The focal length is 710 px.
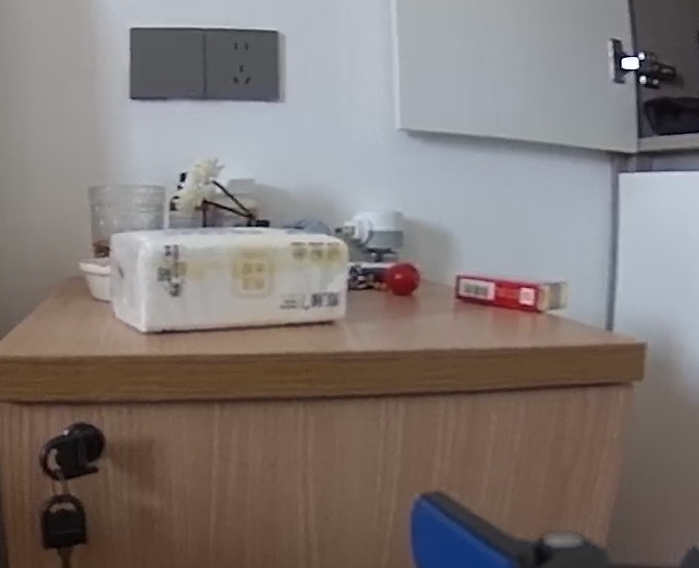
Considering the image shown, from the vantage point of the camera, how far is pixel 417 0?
809 millimetres

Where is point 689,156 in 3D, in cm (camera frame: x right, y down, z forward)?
(44.2, -16.4, 81.8)

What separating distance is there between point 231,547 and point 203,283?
0.506 feet

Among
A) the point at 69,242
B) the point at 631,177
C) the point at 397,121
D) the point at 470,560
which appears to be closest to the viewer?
the point at 470,560

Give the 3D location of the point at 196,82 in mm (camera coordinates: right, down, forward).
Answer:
(-167, -231, 767)

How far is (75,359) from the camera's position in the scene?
33.3cm

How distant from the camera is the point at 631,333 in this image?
899 mm

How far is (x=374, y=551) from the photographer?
15.81 inches

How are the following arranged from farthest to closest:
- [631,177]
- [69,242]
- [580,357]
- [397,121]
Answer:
[631,177] → [397,121] → [69,242] → [580,357]

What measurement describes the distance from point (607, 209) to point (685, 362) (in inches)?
9.62

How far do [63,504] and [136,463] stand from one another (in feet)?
0.15

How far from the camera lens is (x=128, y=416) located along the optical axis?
1.154ft

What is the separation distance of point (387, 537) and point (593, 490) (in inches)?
5.92

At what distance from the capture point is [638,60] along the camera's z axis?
0.88 metres

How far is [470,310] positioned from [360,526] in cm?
21.3

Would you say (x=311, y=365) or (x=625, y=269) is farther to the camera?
(x=625, y=269)

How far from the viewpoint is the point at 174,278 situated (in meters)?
0.40

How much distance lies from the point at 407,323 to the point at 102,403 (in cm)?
21.2

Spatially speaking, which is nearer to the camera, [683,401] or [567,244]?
[683,401]

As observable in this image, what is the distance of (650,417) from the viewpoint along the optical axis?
851 mm

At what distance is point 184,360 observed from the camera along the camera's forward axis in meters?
0.35

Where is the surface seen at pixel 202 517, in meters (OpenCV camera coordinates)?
(-0.079, 0.129, 0.370)

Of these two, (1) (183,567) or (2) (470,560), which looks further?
(1) (183,567)
